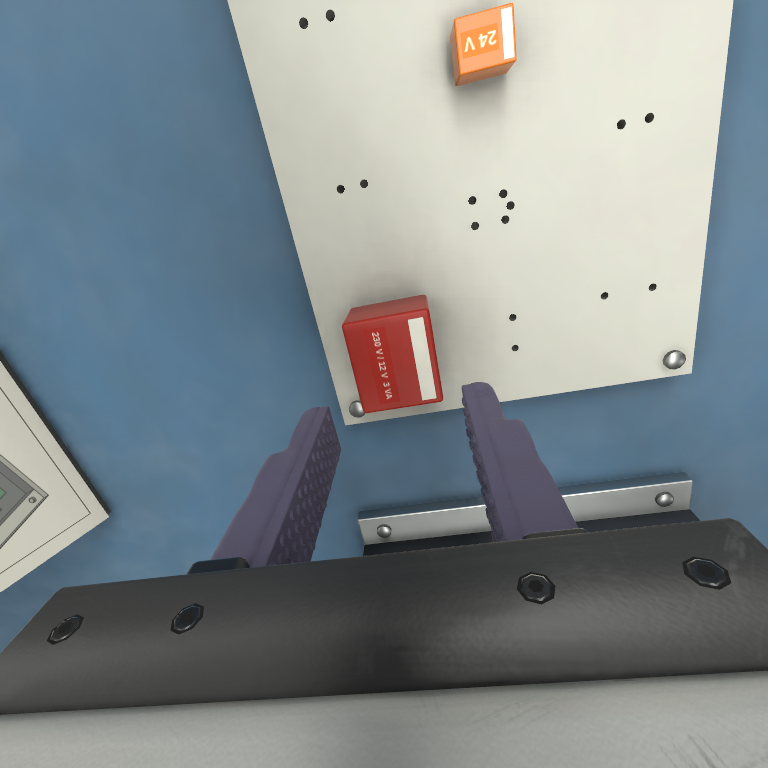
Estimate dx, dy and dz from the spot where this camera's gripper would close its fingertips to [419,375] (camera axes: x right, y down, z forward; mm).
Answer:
(9, -17, 18)

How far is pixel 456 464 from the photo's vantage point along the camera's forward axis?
23.5cm

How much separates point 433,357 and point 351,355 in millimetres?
34

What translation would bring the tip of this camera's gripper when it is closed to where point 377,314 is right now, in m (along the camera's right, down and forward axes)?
(-0.008, -0.041, 0.014)

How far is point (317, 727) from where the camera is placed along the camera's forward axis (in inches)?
1.70

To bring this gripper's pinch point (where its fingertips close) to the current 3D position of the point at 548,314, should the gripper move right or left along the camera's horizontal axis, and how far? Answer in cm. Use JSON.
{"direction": "right", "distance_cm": 6.9}

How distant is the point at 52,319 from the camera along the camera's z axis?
0.212m

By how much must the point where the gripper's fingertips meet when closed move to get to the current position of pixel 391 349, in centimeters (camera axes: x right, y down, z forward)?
(-0.2, -2.7, 1.4)

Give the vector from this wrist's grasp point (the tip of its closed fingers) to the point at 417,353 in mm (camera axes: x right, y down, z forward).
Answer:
(8, -25, 14)

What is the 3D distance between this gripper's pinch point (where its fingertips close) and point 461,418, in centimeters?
8.0

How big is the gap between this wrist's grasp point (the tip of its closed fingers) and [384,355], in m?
0.029

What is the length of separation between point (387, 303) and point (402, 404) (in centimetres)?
4.5

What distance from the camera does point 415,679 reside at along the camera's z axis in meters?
0.046

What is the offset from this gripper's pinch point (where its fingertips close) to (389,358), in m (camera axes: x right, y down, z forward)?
(-0.003, -0.023, 0.015)

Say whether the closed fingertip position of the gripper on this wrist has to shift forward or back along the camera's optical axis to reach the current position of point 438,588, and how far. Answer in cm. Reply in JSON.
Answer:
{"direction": "back", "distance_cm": 9.6}

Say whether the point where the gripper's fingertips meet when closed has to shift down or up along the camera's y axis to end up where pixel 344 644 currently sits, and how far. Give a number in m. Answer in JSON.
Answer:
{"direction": "down", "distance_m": 0.020}

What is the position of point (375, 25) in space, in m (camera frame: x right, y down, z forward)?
(-0.003, -0.128, 0.145)

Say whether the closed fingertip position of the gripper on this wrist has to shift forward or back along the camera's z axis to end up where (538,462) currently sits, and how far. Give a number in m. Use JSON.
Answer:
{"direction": "back", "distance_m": 0.055}

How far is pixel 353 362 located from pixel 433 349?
0.034 metres

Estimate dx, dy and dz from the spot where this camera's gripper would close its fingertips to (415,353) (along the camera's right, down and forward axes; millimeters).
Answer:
(7, -25, 14)
